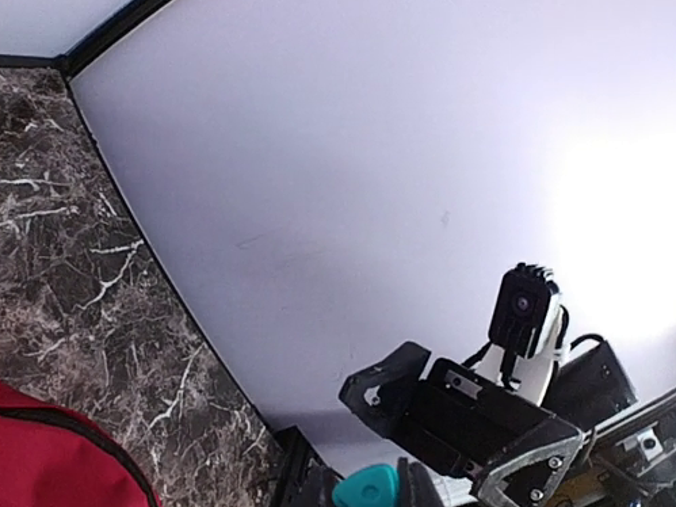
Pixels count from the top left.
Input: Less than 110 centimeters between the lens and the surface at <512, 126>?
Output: Yes
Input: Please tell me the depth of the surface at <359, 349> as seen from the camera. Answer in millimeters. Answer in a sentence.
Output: The surface at <359, 349> appears at a camera distance of 733 millimeters.
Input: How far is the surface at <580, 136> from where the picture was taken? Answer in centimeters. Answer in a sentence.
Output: The camera sees the surface at <580, 136> at a depth of 59.8 centimeters.
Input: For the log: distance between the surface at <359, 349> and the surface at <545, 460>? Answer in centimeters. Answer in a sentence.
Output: As the crow flies, the surface at <359, 349> to the surface at <545, 460> is 51.8 centimeters.
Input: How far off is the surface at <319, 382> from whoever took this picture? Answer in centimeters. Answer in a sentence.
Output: Looking through the camera, the surface at <319, 382> is about 76.0 centimeters away.
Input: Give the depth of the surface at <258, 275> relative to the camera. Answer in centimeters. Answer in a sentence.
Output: Seen from the camera, the surface at <258, 275> lies at a depth of 71.5 centimeters.
